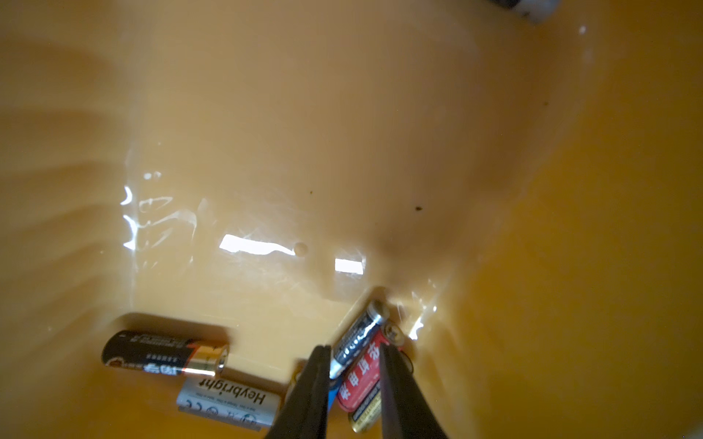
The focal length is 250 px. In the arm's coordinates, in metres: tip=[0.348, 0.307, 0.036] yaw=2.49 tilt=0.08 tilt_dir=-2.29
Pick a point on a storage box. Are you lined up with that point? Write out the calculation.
Storage box: pixel (342, 152)
Where the gripper would land: (352, 319)
Gap right in the image ≈ -0.003 m
Gap up in the image ≈ 0.070 m
Image right, in the arm's axes = (cos(yaw), sin(yaw)) = (cos(2.49), sin(2.49)) = (-0.795, 0.606)
Image up, in the arm's axes = (-sin(yaw), cos(yaw)) = (-0.606, -0.795)
Move = gap right · image right + gap up · image up = -0.003 · (-0.795, 0.606) + 0.070 · (-0.606, -0.795) = (-0.040, -0.057) m
Goal = tip + move = (0.348, 0.307) + (-0.040, -0.057) = (0.308, 0.250) m
Distance to move = √((-0.040)² + (-0.057)²) = 0.070 m
Lined up (within 0.02 m)? 0.070 ≥ 0.02, so no
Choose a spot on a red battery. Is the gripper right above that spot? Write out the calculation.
Red battery: pixel (360, 374)
Where the gripper would land: (352, 319)
Gap right in the image ≈ 0.004 m
Gap up in the image ≈ -0.025 m
Image right, in the arm's axes = (cos(yaw), sin(yaw)) = (cos(2.49), sin(2.49)) = (-0.795, 0.606)
Image up, in the arm's axes = (-sin(yaw), cos(yaw)) = (-0.606, -0.795)
Move = gap right · image right + gap up · image up = 0.004 · (-0.795, 0.606) + (-0.025) · (-0.606, -0.795) = (0.012, 0.022) m
Goal = tip + move = (0.348, 0.307) + (0.012, 0.022) = (0.360, 0.329) m
Distance to move = √(0.012² + 0.022²) = 0.025 m
Lined up (within 0.02 m)? 0.025 ≥ 0.02, so no
